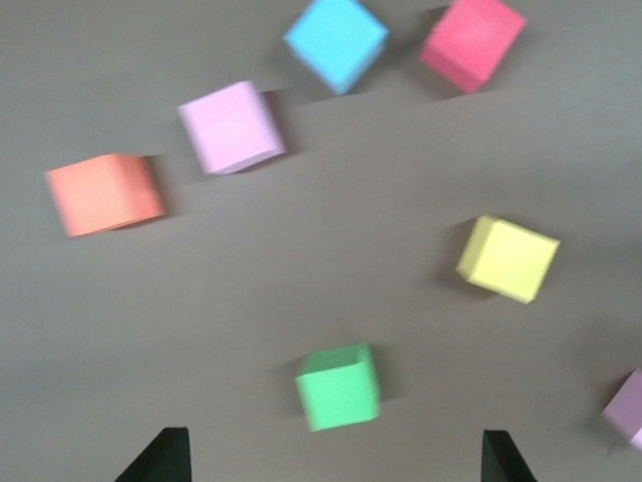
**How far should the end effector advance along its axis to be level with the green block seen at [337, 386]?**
The green block seen at [337, 386]: 0.312 m.

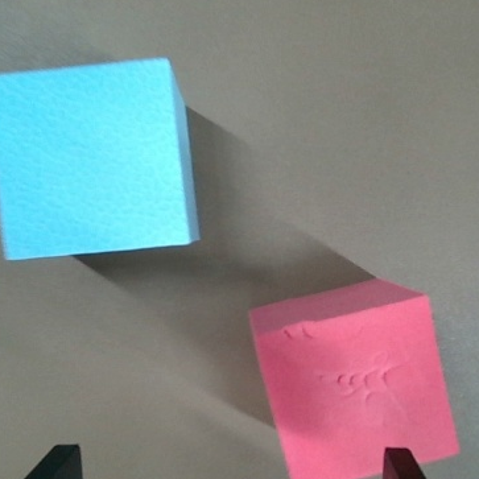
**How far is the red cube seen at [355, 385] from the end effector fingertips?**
The fingertips are 0.051 m from the red cube seen at [355, 385].

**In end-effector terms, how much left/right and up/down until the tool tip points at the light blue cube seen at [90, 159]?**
Go 0.045 m left and 0.102 m up.

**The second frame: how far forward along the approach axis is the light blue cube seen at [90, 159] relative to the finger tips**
0.008 m.

